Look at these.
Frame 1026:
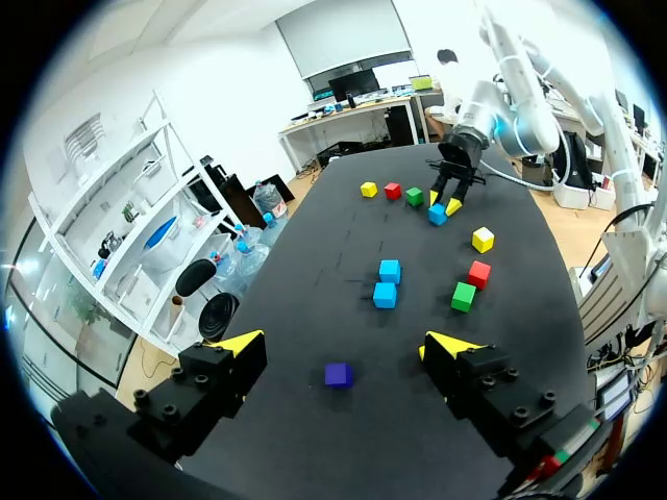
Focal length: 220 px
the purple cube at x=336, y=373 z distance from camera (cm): 27
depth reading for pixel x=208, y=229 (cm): 139
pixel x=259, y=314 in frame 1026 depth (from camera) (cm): 42
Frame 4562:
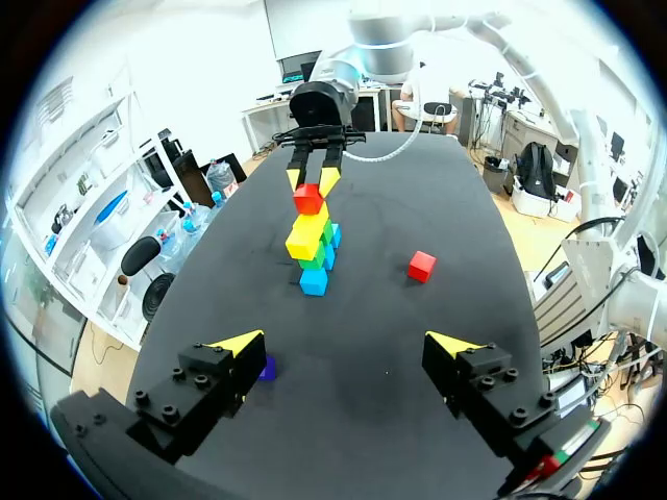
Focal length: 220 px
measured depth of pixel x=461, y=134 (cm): 226
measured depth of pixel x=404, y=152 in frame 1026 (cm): 73
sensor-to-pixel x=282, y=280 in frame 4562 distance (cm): 35
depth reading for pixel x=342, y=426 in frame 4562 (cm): 20
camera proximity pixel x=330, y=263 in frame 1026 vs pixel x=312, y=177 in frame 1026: pixel x=330, y=263 in frame 1026
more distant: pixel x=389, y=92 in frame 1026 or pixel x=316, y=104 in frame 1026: pixel x=316, y=104 in frame 1026
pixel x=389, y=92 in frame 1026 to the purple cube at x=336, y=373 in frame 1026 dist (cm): 307
